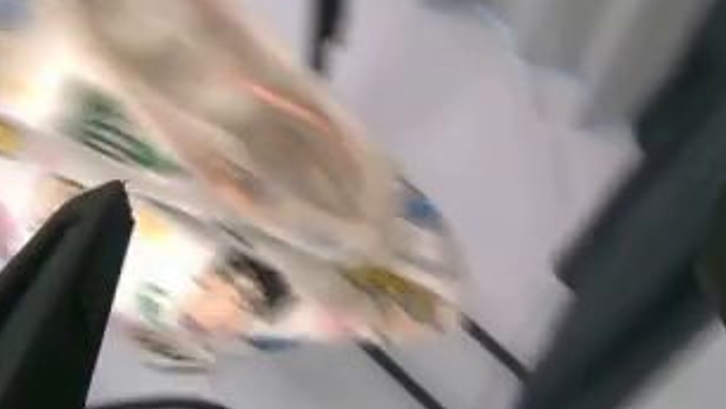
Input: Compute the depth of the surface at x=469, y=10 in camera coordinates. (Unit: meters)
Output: About 1.639 m.
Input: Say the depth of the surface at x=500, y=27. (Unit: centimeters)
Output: About 162.3 cm.
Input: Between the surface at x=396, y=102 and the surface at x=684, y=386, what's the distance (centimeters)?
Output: About 72.4 cm.
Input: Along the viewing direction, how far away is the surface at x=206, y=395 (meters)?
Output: About 1.125 m.
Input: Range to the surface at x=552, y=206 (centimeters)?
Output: About 139.3 cm.
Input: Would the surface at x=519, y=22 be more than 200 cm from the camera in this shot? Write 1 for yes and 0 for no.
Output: 0
